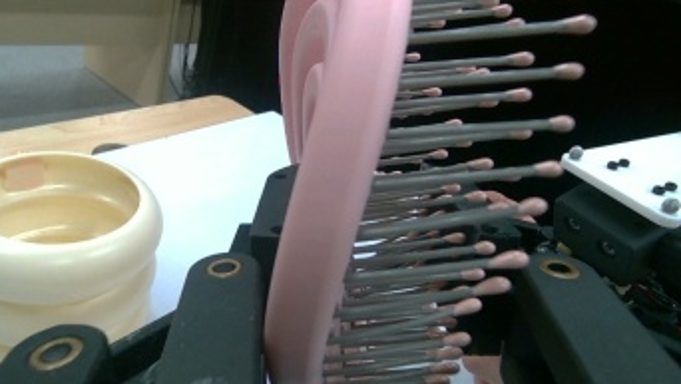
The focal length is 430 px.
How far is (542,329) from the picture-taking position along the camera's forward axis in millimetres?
67

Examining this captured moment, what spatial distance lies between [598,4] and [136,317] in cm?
114.4

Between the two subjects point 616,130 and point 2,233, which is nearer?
point 2,233

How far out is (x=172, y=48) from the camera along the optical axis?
1742 mm

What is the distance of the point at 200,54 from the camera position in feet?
4.77

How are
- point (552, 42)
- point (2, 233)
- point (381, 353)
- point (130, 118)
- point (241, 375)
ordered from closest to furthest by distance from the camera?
1. point (241, 375)
2. point (381, 353)
3. point (2, 233)
4. point (130, 118)
5. point (552, 42)

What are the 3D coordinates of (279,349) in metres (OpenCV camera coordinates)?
(-0.009, 0.024, 0.065)

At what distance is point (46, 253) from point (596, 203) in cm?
24.5

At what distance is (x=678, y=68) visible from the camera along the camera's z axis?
38.24 inches

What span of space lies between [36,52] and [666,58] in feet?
7.96

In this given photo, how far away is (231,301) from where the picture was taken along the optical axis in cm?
6.6

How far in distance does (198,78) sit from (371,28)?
5.162ft

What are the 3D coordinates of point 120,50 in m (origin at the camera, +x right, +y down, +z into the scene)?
(-0.945, -0.606, 1.806)

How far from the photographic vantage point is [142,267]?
225 millimetres

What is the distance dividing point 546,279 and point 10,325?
232 millimetres

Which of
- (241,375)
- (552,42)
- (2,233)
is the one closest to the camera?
(241,375)

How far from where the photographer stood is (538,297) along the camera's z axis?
0.07m

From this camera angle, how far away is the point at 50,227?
249 mm

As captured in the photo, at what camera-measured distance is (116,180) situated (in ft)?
0.82

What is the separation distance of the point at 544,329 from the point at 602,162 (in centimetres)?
15.9

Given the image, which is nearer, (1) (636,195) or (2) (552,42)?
(1) (636,195)

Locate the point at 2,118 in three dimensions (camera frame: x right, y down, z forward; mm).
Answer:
(-1231, -269, 1508)
